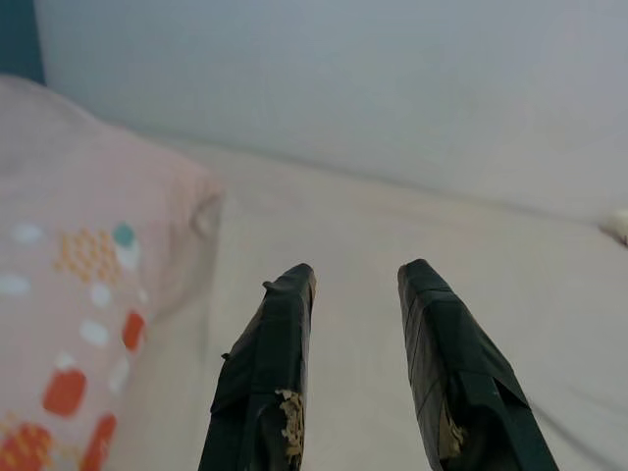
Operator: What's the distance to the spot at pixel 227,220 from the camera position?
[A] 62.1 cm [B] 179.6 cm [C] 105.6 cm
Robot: [A] 62.1 cm
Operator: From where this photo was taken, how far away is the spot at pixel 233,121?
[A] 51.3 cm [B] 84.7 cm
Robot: [B] 84.7 cm
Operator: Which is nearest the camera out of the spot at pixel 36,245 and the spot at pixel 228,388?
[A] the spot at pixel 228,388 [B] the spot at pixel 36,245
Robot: [A] the spot at pixel 228,388
